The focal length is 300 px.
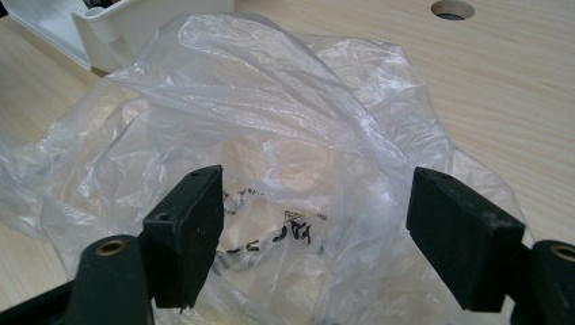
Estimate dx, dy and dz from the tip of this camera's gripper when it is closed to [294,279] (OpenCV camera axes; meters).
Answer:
(-0.004, 0.065, 0.067)

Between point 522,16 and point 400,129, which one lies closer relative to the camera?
point 400,129

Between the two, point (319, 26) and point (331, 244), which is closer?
point (331, 244)

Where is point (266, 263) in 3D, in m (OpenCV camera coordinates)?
(-0.013, 0.063, 0.185)

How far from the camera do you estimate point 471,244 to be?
0.069 meters

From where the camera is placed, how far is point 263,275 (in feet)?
0.593

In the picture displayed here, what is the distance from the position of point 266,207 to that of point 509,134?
0.682 ft

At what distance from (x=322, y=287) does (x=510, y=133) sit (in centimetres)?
20.3

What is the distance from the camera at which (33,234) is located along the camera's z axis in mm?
229

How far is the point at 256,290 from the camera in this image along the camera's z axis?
177 mm

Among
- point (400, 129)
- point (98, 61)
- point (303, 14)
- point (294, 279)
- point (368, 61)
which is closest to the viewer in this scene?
point (294, 279)

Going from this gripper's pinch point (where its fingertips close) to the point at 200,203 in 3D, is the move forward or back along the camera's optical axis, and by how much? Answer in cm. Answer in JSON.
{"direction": "back", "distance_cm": 3.5}

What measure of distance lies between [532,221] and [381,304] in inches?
4.98

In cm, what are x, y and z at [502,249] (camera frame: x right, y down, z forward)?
(4.7, 1.9, 6.4)

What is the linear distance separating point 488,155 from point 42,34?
542 millimetres

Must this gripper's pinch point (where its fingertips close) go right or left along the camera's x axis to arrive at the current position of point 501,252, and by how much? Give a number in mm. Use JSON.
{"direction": "right", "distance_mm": 38}

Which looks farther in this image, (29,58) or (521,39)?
(29,58)

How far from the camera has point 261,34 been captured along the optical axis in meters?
0.196

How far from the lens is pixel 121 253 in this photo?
0.062 meters

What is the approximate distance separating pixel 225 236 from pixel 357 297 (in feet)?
0.316

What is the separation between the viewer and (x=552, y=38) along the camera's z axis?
1.003 feet

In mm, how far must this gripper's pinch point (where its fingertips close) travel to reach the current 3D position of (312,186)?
111

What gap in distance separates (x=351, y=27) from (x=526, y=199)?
0.838 feet

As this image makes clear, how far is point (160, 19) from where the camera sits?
311 mm

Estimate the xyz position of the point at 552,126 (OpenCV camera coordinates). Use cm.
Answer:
(21.9, -3.0, 24.2)

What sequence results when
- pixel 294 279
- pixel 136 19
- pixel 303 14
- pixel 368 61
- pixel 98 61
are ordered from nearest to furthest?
pixel 294 279 < pixel 368 61 < pixel 136 19 < pixel 98 61 < pixel 303 14

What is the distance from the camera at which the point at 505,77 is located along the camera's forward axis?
0.280m
